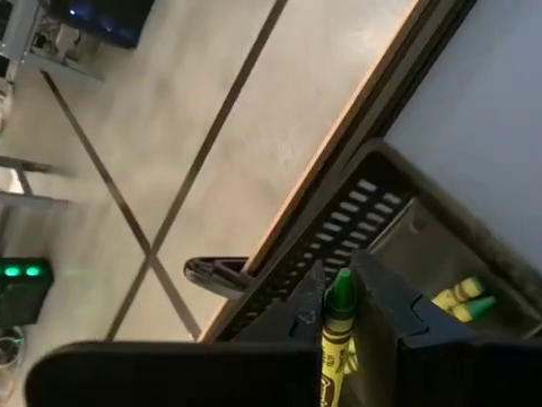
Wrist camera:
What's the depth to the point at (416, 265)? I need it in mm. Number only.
184
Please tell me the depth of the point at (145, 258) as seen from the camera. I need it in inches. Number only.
77.3
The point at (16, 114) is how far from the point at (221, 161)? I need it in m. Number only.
3.375
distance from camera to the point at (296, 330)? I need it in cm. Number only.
6.1
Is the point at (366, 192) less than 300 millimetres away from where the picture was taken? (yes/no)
yes
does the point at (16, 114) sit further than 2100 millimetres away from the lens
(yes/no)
yes
